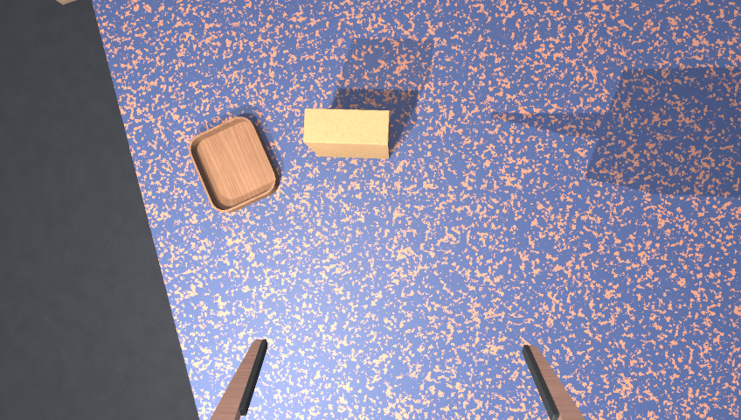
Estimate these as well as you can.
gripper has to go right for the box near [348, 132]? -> no
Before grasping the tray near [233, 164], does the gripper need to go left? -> yes
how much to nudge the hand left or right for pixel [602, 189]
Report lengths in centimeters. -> 28.5 cm right
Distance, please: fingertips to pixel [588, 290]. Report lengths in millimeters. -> 426 mm
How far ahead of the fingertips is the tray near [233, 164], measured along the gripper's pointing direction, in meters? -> 0.363 m
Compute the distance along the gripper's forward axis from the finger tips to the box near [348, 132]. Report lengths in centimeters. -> 28.9 cm
